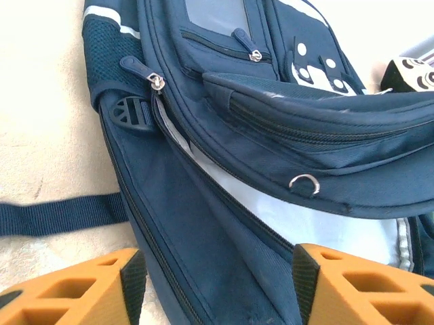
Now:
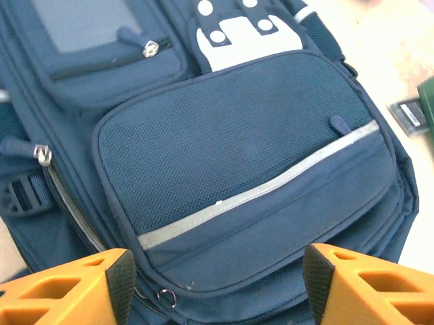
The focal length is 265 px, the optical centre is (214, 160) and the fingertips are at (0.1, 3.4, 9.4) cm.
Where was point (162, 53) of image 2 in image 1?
[262, 64]
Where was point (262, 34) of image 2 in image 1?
[334, 89]
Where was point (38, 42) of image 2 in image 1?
[177, 4]
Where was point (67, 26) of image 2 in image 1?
[200, 4]
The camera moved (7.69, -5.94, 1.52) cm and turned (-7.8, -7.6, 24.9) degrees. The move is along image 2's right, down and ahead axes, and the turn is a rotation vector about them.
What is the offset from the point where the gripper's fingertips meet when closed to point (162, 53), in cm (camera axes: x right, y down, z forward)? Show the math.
Match in image 1: (262, 64)
Lens distortion: small
Without the rotation = (262, 64) rotated by (7.8, 7.6, -24.9) degrees = (245, -2)
Shift in x = 245 - 162 = 83 px
Pixels from centre = 245 - 214 = 31 px
Depth = (focal length * move right - pixels from centre * move ahead) / shift = (265 * 7.69 - 31 * 1.52) / 83 = (2037.85 - 47.12) / 83 = 1990.73 / 83 = 24.0 cm
Right of the camera = (x - centre x) * depth / focal length = (162 - 214) * 24.0 / 265 = -4.7 cm
Down from the camera = (y - centre y) * depth / focal length = (53 - 160) * 24.0 / 265 = -9.7 cm
From the fingertips = (right, down, depth) - fingertips = (-4.7, -9.7, 24.0) - (0.1, 3.4, 9.4) = (-4.8, -13.1, 14.6) cm
Is that point where the fingertips would close? no
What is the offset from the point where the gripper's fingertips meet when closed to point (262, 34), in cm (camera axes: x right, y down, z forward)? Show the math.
Match in image 1: (334, 89)
Lens distortion: small
Without the rotation = (334, 89) rotated by (7.8, 7.6, -24.9) degrees = (331, -16)
Shift in x = 331 - 262 = 69 px
Pixels from centre = 331 - 214 = 117 px
Depth = (focal length * move right - pixels from centre * move ahead) / shift = (265 * 7.69 - 117 * 1.52) / 69 = (2037.85 - 177.84) / 69 = 1860.01 / 69 = 27.0 cm
Right of the camera ≈ 4.9 cm
Down from the camera ≈ -13.0 cm
From the fingertips = (right, down, depth) - fingertips = (4.9, -13.0, 27.0) - (0.1, 3.4, 9.4) = (4.8, -16.4, 17.6) cm
Is that point where the fingertips would close? no
